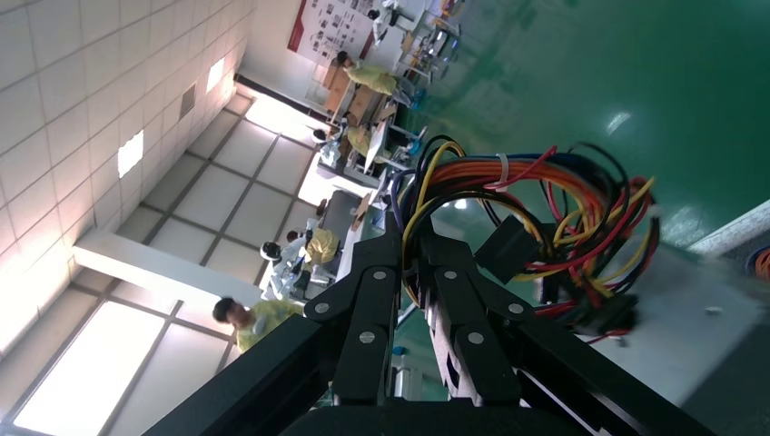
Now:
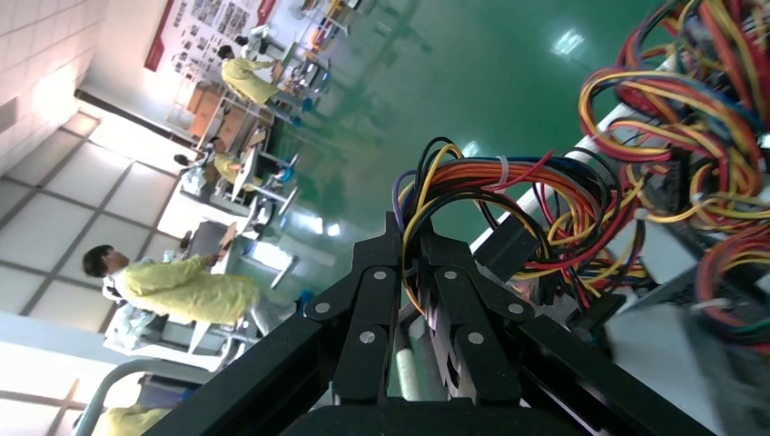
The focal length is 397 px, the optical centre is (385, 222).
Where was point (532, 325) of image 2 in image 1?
on the gripper
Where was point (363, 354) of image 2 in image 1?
on the gripper
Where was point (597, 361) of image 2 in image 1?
on the gripper
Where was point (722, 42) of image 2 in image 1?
out of view
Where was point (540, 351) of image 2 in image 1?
on the gripper
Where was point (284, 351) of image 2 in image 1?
on the gripper
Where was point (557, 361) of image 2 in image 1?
on the gripper
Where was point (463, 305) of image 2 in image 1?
on the gripper
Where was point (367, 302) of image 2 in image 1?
on the gripper
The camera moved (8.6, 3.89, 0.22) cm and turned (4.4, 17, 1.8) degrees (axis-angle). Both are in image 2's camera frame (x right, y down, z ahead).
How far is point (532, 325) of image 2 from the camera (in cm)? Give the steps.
Same point in image 1: it moves with the camera, so can't triangulate
Depth ≈ 10.2 cm
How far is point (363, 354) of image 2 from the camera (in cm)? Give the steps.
Same point in image 1: it moves with the camera, so can't triangulate
Depth ≈ 8.9 cm
